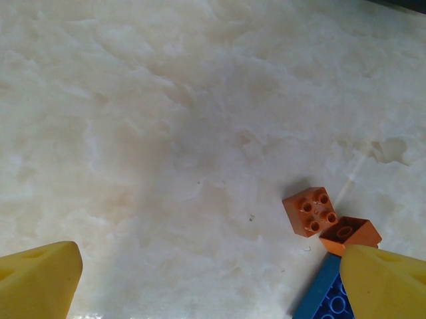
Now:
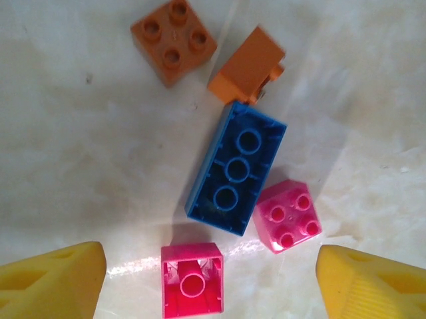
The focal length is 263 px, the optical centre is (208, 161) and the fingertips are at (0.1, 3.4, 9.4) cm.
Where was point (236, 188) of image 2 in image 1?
[334, 317]
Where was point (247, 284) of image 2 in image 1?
out of view
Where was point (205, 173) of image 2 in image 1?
[318, 303]
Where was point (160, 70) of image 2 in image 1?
[302, 228]
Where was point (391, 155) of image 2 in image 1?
out of view
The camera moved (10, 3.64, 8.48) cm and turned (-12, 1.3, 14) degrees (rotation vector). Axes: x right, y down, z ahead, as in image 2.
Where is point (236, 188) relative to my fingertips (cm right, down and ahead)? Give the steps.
Same point in image 1: (334, 317)
Lens distortion: small
Corrected for the turn = (334, 317) rotated by (12, -1.3, -14) degrees = (341, 219)
Parallax in x = 341 - 236 = 105 px
Pixels from centre = 341 - 208 = 133 px
Depth = (focal length · move right - pixels from centre · move ahead) / parallax = (263 · 10 - 133 · 8.48) / 105 = (2630 - 1127.84) / 105 = 1502.16 / 105 = 14.3 cm
Right of the camera = (x - centre x) · depth / focal length = (236 - 208) · 14.3 / 263 = 1.5 cm
Down from the camera = (y - centre y) · depth / focal length = (188 - 161) · 14.3 / 263 = 1.5 cm
Offset = (right, down, depth) - fingertips = (1.5, 1.5, 14.3) - (0.1, 3.4, 9.4) = (1.4, -1.9, 4.9) cm
Would the fingertips close on that exact spot? no
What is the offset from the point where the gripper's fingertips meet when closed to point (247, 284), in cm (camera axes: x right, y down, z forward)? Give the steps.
Same point in image 1: out of view, so can't triangulate
Estimated depth ≈ 16.4 cm
Right of the camera = (x - centre x) · depth / focal length = (247 - 208) · 16.4 / 263 = 2.4 cm
Down from the camera = (y - centre y) · depth / focal length = (284 - 161) · 16.4 / 263 = 7.7 cm
Offset = (right, down, depth) - fingertips = (2.4, 7.7, 16.4) - (0.1, 3.4, 9.4) = (2.3, 4.3, 7.0) cm
Would the fingertips close on that exact spot? no
